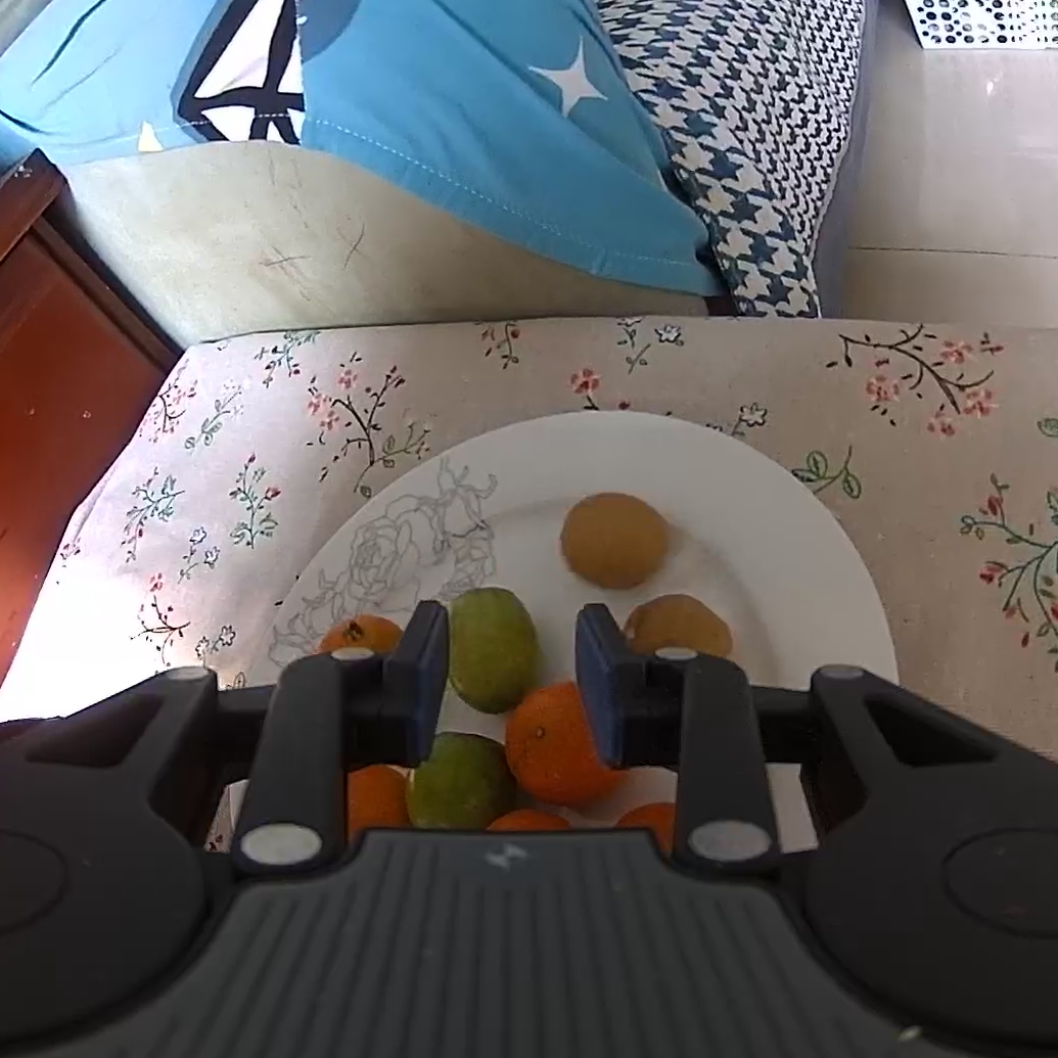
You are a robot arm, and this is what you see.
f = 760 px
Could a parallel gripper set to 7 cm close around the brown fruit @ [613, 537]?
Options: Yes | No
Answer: Yes
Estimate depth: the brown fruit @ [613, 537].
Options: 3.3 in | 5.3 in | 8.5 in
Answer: 8.5 in
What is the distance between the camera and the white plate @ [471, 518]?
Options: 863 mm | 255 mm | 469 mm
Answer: 255 mm
